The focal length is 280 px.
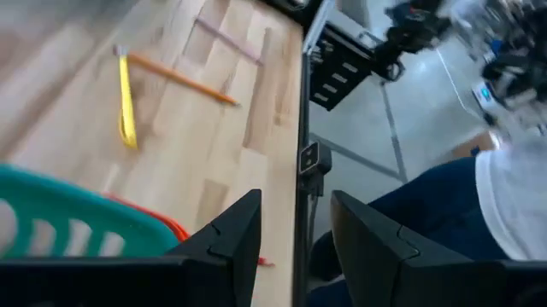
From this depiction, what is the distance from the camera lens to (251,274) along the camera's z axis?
8.4 cm

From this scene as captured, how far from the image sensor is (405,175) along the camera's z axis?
2.34 metres

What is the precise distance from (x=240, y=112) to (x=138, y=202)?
20.5cm

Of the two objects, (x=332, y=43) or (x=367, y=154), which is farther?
(x=367, y=154)

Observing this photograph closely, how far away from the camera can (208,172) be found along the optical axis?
356 millimetres

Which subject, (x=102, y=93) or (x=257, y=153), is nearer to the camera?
(x=102, y=93)

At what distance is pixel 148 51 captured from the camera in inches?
15.72

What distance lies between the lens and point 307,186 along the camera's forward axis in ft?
1.36

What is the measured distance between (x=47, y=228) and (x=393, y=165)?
2391mm

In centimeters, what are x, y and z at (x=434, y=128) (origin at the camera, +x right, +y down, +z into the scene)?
(183.5, -32.1, 317.1)

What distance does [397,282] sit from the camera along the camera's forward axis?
61 mm

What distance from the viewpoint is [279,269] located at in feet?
1.12

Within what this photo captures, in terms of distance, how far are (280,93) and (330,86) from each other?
33.6 cm

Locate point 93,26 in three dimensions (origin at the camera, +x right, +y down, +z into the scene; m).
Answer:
(-0.246, -0.177, 0.371)

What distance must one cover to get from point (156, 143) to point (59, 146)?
9.6 centimetres

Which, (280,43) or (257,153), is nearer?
(257,153)

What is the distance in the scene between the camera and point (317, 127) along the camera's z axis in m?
2.01

